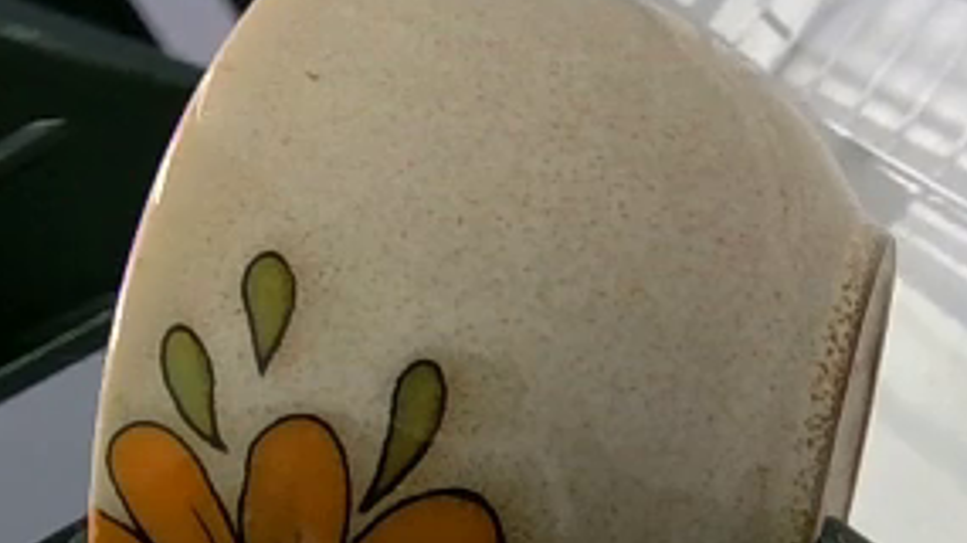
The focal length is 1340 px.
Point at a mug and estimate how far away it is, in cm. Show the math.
Pixel: (493, 361)
Edge pixels: (115, 316), (846, 499)
Apparent size = √((846 - 115)² + (499 - 316)²) = 754 px
Real size ≈ 7.3 cm
Depth = focal length × real size / apparent size = 1340 × 7.3 / 754 = 13.0 cm
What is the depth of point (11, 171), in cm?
15.5
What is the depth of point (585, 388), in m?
0.121
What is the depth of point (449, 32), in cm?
13.2
